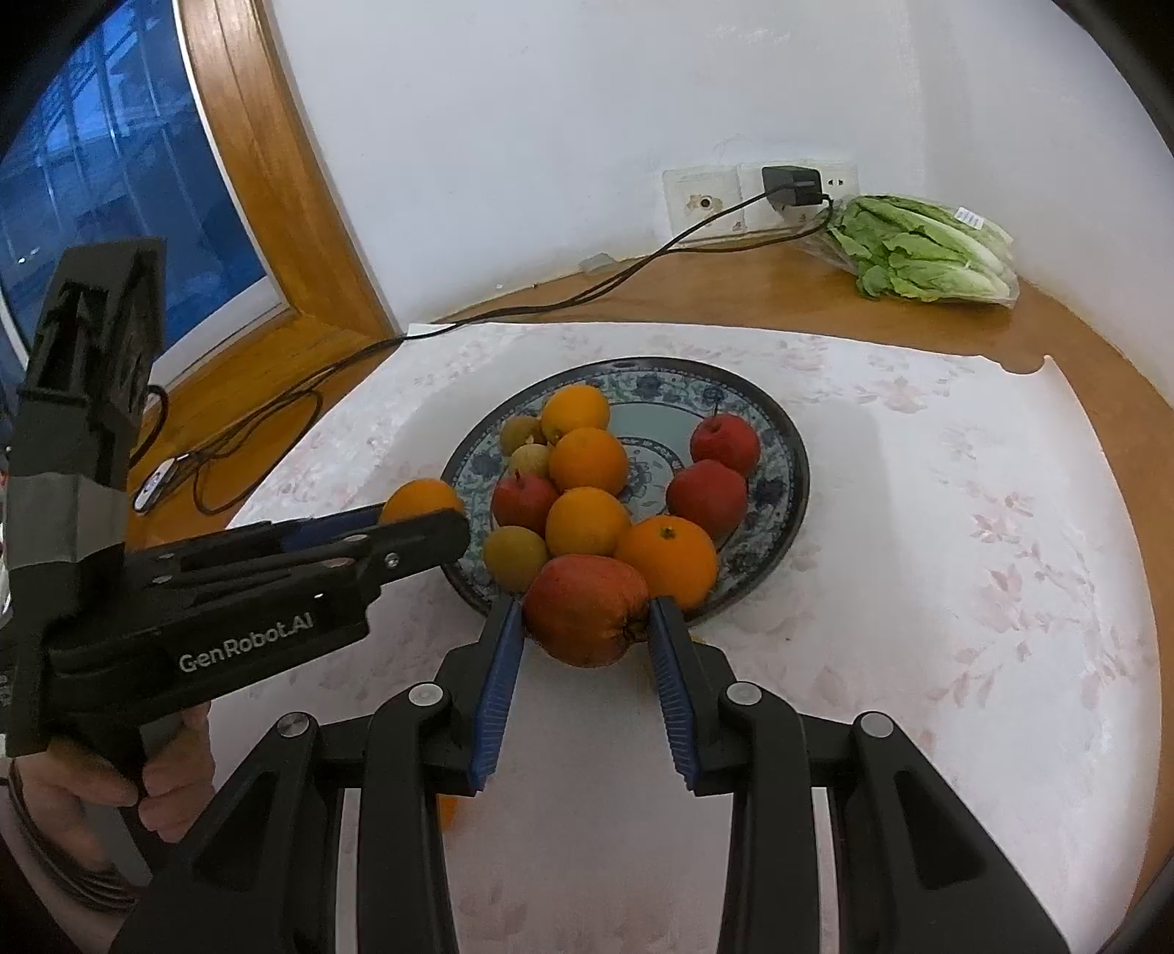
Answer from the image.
farther from lens, the plugged charger or the red apple = The plugged charger
the red apple width across = 0.028 metres
the plugged charger at column 791, row 188 to the red apple at column 588, row 607 straight line = 0.460 metres
